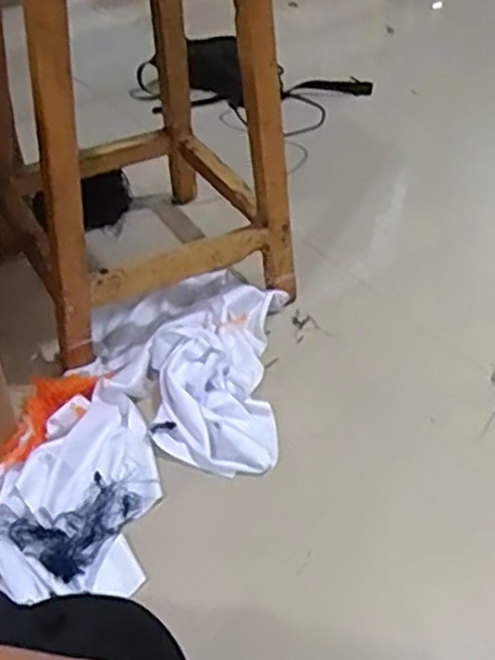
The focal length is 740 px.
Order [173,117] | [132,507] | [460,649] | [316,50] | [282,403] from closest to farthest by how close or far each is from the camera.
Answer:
[460,649], [132,507], [282,403], [173,117], [316,50]

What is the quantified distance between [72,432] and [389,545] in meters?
0.359

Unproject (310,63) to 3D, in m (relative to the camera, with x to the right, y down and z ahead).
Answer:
(0.170, -0.721, 1.969)

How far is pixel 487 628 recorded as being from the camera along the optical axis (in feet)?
2.371

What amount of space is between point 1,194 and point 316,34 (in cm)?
119.9

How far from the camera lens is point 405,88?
1.498 meters

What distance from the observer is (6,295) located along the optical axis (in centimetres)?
110.3

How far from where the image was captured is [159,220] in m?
1.221

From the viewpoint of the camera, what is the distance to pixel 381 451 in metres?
0.860

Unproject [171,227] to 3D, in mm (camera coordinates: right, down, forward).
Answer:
(-128, -172, 1243)

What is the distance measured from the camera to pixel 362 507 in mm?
808

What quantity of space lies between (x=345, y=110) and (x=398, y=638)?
1.084 m

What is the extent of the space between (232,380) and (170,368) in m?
0.076

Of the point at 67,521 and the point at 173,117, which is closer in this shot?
the point at 67,521

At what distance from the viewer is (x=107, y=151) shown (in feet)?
3.596

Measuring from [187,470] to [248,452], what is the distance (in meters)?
0.071

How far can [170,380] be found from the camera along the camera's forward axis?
34.92 inches

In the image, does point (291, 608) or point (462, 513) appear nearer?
point (291, 608)

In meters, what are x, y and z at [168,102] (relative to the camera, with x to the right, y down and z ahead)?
(-0.115, -0.332, 1.065)

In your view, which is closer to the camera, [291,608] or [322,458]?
[291,608]

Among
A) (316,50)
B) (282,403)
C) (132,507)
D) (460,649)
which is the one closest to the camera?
(460,649)

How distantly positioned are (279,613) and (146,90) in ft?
3.656

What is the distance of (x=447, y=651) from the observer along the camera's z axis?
27.80 inches
